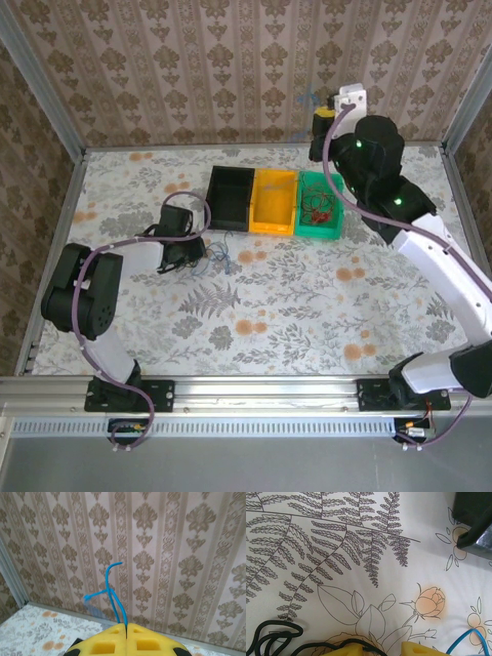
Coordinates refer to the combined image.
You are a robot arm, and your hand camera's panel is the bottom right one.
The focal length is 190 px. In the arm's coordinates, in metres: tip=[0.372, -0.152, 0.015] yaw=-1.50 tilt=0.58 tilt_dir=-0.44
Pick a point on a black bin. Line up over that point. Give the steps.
Black bin: pixel (491, 509)
Where the gripper would land: (378, 650)
Error right in the image ~ 0.031 m
Error up in the image ~ 0.059 m
Image right, in the arm's axes = (cos(yaw), sin(yaw)) = (cos(-1.50), sin(-1.50)) = (0.071, -0.997)
Image up, in the arm's axes = (-sin(yaw), cos(yaw)) = (0.997, 0.071)
Move = error right * image right + error up * image up = 0.031 * (0.071, -0.997) + 0.059 * (0.997, 0.071) = (0.061, -0.027) m
Target = tip + move = (0.372, -0.152) + (0.061, -0.027) = (0.433, -0.179) m
Distance to move = sqrt(0.061**2 + (-0.027)**2) = 0.067 m
Lined up before the move (within 0.02 m)? 0.067 >= 0.02, so no
